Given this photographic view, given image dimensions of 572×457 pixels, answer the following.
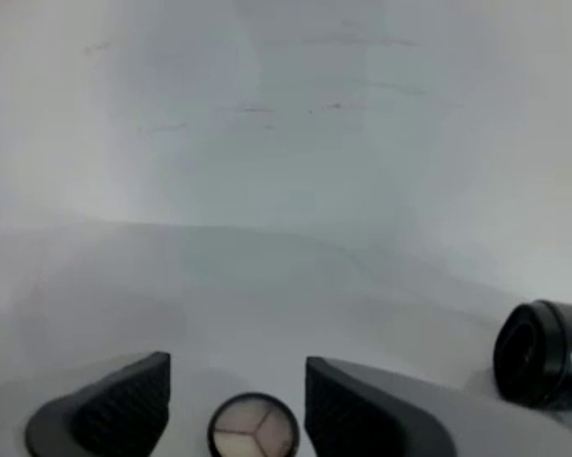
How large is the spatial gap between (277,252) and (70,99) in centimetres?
45.7

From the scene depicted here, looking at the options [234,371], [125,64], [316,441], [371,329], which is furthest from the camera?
[125,64]

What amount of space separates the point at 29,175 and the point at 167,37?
0.464 m

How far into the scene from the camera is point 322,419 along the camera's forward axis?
0.078 metres

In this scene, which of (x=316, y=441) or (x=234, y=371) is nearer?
(x=316, y=441)

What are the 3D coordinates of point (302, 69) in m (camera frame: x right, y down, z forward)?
(0.027, -0.201, 0.292)

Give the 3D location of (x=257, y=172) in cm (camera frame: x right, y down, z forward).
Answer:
(-3.9, -7.9, 34.9)

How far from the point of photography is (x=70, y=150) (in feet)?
1.179

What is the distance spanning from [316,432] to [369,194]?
0.307 m

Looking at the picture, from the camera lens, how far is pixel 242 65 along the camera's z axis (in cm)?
29.5

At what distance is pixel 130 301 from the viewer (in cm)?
21.9

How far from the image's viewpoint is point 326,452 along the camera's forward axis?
0.073 meters

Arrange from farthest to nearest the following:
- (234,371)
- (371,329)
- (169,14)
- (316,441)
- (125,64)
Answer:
1. (125,64)
2. (169,14)
3. (371,329)
4. (234,371)
5. (316,441)

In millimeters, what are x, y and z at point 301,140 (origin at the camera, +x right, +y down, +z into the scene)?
(22, -116, 327)

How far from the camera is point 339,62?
285mm

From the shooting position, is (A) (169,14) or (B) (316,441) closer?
(B) (316,441)

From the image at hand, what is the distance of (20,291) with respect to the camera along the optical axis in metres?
0.201

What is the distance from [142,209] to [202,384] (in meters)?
0.342

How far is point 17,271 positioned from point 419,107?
0.603 meters

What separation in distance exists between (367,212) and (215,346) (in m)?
0.267

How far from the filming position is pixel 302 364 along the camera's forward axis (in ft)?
0.563

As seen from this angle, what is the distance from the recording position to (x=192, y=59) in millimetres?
294

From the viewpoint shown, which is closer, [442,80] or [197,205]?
[442,80]
